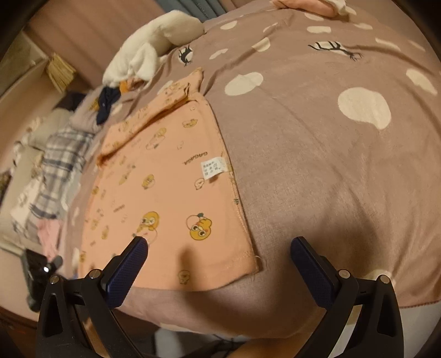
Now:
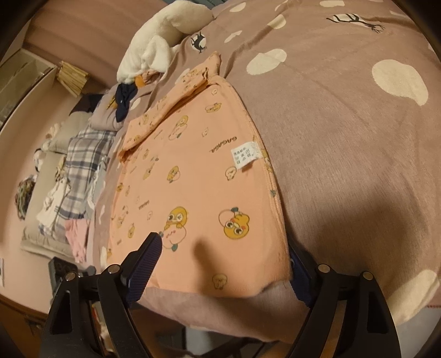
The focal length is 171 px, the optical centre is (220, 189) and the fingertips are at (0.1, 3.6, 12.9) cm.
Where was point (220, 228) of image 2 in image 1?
[187, 230]
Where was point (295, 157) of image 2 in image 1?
[255, 172]
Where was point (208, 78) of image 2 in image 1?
[189, 94]
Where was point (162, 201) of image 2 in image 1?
[136, 206]
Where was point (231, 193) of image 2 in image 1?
[198, 200]
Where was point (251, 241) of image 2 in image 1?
[213, 242]
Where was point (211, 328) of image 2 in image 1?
[181, 325]
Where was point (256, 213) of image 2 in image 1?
[218, 218]
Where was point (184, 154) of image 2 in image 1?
[159, 164]
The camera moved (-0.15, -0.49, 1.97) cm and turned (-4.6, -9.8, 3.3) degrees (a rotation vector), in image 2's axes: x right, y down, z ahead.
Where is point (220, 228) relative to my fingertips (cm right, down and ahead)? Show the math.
Match in image 1: (187, 230)
Lens distortion: too large to triangulate
Depth by eye ≈ 12.9 cm
Right of the camera = (x - centre x) × depth / focal length = (220 - 220) × 12.9 / 171 = 0.0 cm
Down from the camera = (y - centre y) × depth / focal length = (228 - 189) × 12.9 / 171 = 2.9 cm
From the fingertips = (right, down, depth) - fingertips = (0.0, 2.9, 12.9) - (0.1, 3.6, 12.9) = (-0.1, -0.7, 0.0) cm
Is that point where the fingertips would close? yes
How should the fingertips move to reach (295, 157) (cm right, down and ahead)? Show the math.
Match in image 1: (255, 172)
Lens distortion: small
Corrected for the turn = (255, 172) rotated by (4.6, 9.8, -3.3) degrees = (286, 154)
Shift in x = 286 - 295 = -9 px, too small to triangulate
Depth by eye ≈ 11.2 cm
Right of the camera ≈ 5.3 cm
Down from the camera ≈ -2.3 cm
From the fingertips = (right, down, depth) - fingertips = (5.3, -2.3, 11.2) - (0.1, 3.6, 12.9) = (5.2, -5.9, -1.7) cm
Is that point where the fingertips would close? no
